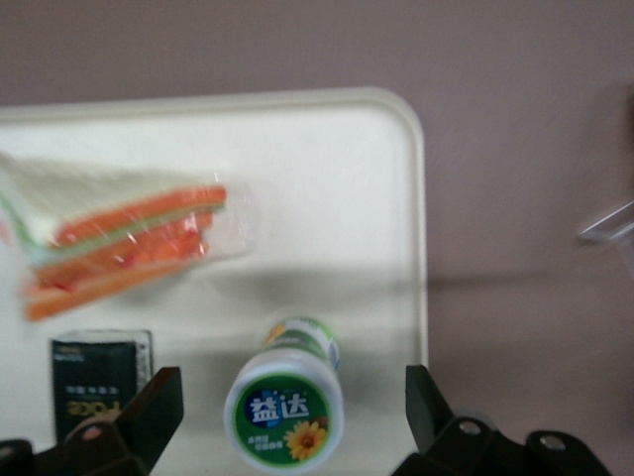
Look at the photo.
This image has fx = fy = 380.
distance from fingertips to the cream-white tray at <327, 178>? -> 13.2 centimetres
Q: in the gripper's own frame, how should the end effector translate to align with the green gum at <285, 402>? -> 0.6 centimetres left, 2.0 centimetres down
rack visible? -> Nope
